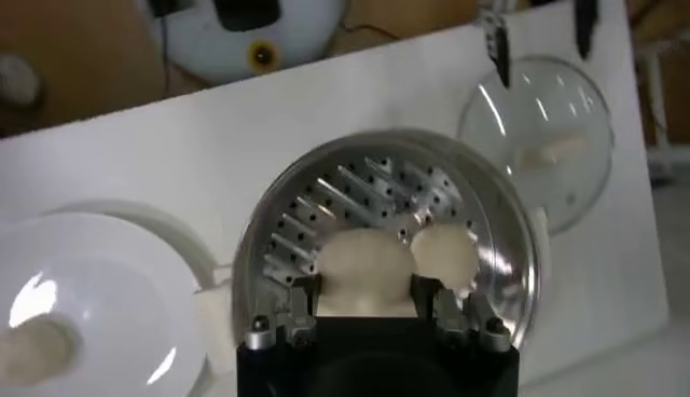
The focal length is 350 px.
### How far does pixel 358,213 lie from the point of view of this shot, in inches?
15.1

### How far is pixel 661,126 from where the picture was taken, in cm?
140.8

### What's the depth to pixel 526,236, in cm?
35.0

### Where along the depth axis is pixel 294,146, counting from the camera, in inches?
20.0

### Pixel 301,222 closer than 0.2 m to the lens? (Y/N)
N.

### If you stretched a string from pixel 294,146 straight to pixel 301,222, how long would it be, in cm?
17.1

